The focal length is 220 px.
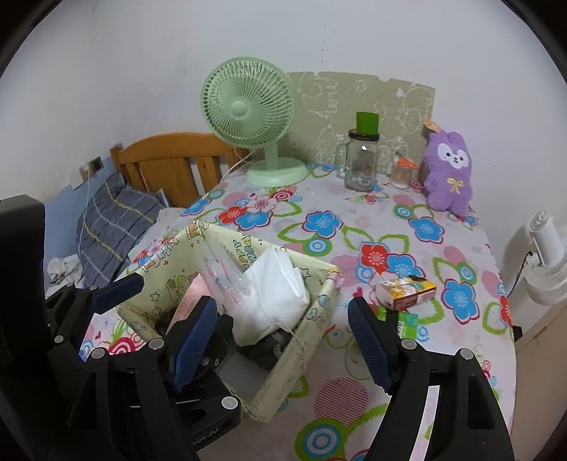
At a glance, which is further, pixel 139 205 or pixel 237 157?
pixel 139 205

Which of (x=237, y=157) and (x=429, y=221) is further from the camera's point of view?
(x=237, y=157)

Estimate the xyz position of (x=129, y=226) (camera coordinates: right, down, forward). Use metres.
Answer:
(-0.654, -0.072, 0.775)

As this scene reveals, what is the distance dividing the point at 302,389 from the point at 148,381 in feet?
0.651

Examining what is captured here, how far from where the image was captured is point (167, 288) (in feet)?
0.815

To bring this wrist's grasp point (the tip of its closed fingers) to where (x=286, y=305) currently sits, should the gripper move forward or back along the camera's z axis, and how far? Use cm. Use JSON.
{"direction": "forward", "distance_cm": 4.4}

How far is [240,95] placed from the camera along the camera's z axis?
0.355 metres

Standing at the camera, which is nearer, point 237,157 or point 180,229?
point 180,229

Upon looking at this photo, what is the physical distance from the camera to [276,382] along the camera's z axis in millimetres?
129

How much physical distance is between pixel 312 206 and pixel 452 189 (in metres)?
0.337

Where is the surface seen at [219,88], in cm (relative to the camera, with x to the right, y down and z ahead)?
(-12.8, -32.1, 35.6)

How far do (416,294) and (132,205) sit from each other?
1.088 meters

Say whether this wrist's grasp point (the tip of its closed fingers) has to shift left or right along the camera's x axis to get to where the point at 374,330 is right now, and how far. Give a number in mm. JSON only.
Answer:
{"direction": "right", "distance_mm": 38}

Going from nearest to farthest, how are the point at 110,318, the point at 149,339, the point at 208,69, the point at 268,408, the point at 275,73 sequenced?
the point at 268,408 → the point at 149,339 → the point at 110,318 → the point at 275,73 → the point at 208,69

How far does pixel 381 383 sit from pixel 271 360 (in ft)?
0.523

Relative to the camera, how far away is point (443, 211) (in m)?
0.415

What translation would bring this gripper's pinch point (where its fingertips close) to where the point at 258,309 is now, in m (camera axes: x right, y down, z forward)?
(-0.022, 0.022, 0.057)

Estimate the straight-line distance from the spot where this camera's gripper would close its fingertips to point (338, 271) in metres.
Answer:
0.086

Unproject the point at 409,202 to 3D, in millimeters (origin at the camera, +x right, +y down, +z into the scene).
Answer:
(302, -96, 448)

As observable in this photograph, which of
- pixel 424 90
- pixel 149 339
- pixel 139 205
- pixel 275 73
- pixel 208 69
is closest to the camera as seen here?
pixel 149 339

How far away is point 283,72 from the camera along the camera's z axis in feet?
1.063

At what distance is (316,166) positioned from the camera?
615 millimetres

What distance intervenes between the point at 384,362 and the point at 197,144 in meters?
0.844

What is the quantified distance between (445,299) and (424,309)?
0.047m

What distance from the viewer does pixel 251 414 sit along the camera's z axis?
0.363 feet

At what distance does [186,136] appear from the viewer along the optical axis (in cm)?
70.5

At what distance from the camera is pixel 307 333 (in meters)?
0.158
